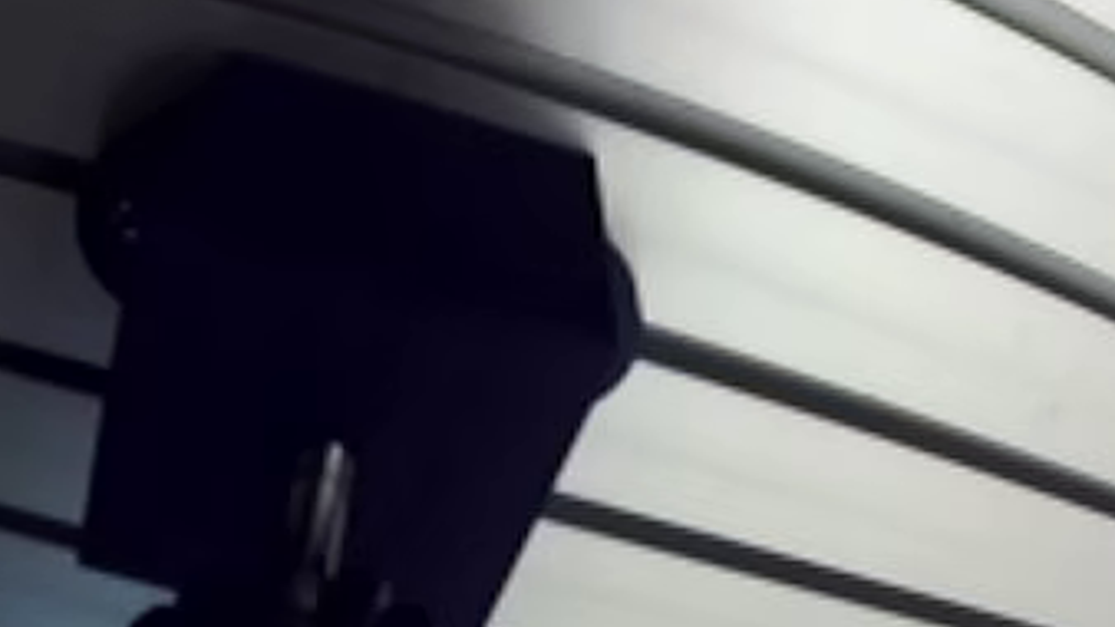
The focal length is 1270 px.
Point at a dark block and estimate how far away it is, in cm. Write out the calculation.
Position in the image: (354, 255)
Edges: (121, 299), (586, 412)
Apparent span = √((586 - 121)² + (412 - 299)²) = 479 px
Real span ≈ 7.4 cm
Distance = focal length × real span / apparent span = 1270 × 7.4 / 479 = 19.6 cm
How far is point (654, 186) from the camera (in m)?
0.248
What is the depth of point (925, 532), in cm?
30.8
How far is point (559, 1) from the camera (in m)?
0.224
